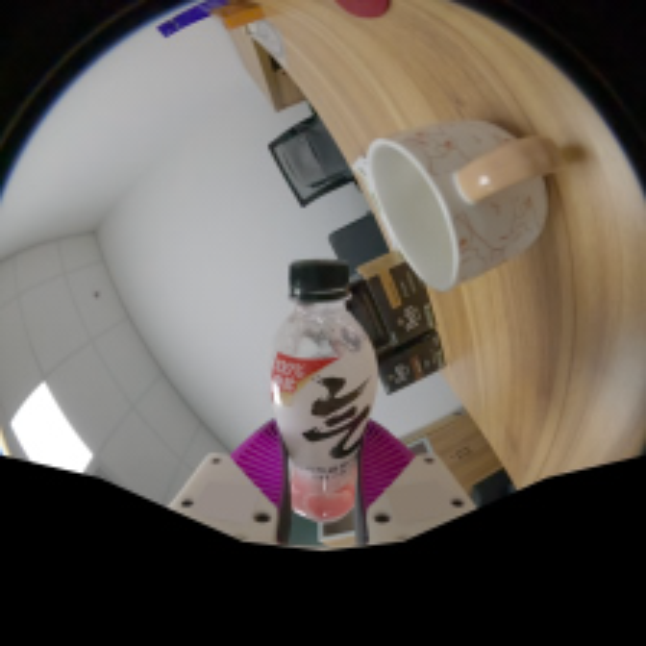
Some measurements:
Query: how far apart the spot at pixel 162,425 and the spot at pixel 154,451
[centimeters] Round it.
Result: 27
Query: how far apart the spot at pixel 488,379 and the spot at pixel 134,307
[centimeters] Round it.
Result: 235
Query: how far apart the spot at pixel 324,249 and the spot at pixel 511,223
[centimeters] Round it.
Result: 160
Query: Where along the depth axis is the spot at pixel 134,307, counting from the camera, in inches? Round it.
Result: 67
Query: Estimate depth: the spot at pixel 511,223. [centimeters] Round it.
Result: 8
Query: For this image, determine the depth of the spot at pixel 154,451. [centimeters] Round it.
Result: 139
